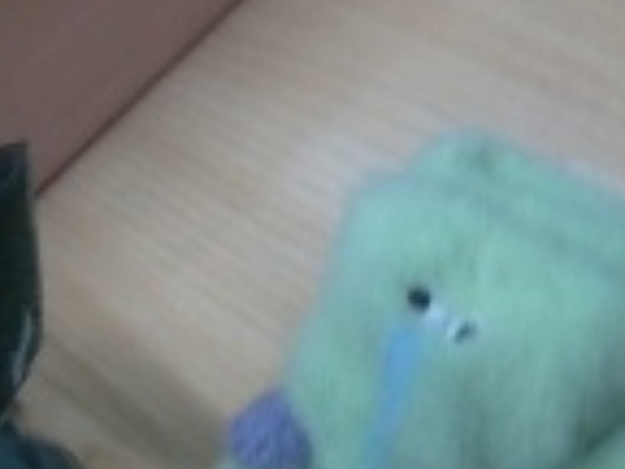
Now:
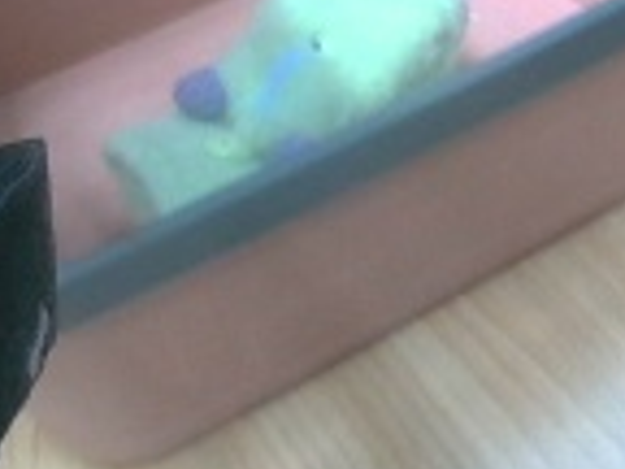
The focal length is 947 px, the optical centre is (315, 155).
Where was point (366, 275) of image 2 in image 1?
[106, 17]
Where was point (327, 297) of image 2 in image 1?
[78, 41]
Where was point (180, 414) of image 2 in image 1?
out of view
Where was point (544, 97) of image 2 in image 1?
out of view
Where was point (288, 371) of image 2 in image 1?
[78, 125]
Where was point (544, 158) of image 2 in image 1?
out of view
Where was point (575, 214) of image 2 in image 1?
out of view
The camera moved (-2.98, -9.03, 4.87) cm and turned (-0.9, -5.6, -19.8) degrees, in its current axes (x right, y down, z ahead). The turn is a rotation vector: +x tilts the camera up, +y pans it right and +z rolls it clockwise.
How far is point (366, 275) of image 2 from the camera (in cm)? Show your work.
Match in image 1: (106, 17)
Lens distortion: small
Corrected for the turn = (106, 17) rotated by (0.9, 5.6, 19.8) degrees = (260, -42)
Parallax in y = -42 - 275 = -317 px
Pixels from centre = -42 - 155 = -197 px
Depth = (focal length * move down - pixels from centre * move ahead) / parallax = (947 * (-9.03) - (-197) * 4.87) / (-317) = (-8551.41 - (-959.39)) / (-317) = -7592.02 / (-317) = 23.9 cm
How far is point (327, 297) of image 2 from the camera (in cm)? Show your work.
Match in image 1: (78, 41)
Lens distortion: small
Corrected for the turn = (78, 41) rotated by (0.9, 5.6, 19.8) degrees = (226, -29)
Parallax in y = -29 - 297 = -326 px
Pixels from centre = -29 - 155 = -184 px
Depth = (focal length * move down - pixels from centre * move ahead) / parallax = (947 * (-9.03) - (-184) * 4.87) / (-326) = (-8551.41 - (-896.08)) / (-326) = -7655.33 / (-326) = 23.5 cm
